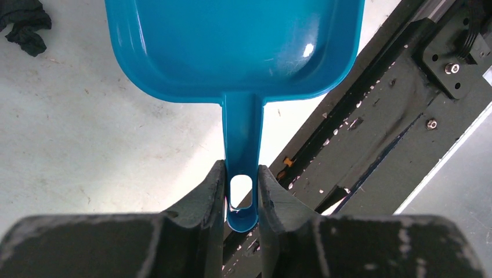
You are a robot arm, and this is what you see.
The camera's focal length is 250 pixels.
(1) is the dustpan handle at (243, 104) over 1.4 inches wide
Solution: no
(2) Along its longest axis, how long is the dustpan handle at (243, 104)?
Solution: 3.1 inches
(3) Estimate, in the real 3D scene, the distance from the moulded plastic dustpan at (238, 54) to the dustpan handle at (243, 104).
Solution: 1.2 inches
